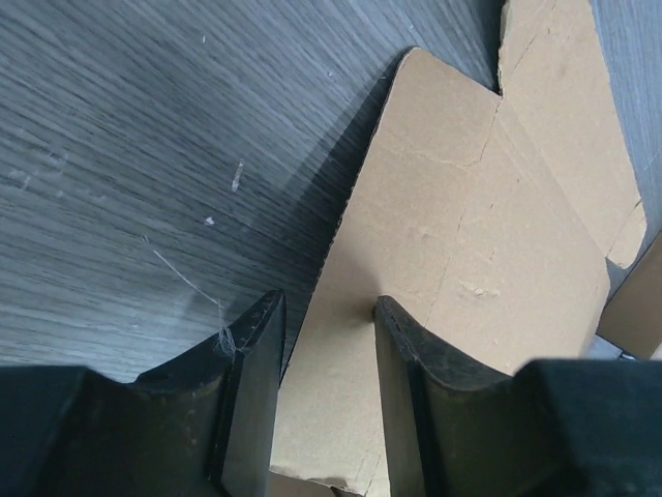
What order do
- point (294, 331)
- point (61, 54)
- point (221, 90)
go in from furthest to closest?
point (294, 331) > point (221, 90) > point (61, 54)

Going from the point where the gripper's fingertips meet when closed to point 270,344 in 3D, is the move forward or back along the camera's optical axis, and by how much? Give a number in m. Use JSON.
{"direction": "back", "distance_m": 0.037}

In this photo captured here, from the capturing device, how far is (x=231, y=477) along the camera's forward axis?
0.076 m

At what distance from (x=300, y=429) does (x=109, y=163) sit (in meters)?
0.123

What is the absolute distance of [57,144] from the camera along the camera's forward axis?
0.100 m

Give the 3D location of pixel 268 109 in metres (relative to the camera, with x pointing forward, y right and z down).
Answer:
(0.126, -0.020, -0.044)

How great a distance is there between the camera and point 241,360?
8.3 centimetres

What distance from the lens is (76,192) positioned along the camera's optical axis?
107 mm

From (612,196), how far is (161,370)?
1.073 ft

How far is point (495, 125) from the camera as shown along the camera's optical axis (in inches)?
7.20

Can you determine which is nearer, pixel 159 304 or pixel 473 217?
pixel 159 304

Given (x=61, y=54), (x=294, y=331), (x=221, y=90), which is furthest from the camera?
(x=294, y=331)

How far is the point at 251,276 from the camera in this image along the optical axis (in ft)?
0.505

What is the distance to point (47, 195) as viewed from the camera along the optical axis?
104 mm

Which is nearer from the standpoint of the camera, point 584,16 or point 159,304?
point 159,304

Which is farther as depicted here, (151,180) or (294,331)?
(294,331)

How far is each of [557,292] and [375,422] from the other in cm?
17.8

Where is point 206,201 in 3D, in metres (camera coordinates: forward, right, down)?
(0.129, -0.040, -0.016)

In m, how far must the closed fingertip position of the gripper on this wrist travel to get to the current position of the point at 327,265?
0.014

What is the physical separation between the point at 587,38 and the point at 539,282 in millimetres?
140

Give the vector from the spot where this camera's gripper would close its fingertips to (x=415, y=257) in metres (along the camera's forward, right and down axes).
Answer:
(0.029, 0.039, -0.014)

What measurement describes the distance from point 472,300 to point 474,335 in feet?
0.084

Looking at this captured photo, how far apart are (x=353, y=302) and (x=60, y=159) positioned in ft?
0.362

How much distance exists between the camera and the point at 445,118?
164 mm

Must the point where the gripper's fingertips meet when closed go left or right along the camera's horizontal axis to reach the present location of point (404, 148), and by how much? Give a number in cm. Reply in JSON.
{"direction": "right", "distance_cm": 3.1}

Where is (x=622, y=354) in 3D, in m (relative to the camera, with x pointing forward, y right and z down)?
(0.471, 0.342, 0.122)

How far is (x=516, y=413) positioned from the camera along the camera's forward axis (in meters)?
0.039
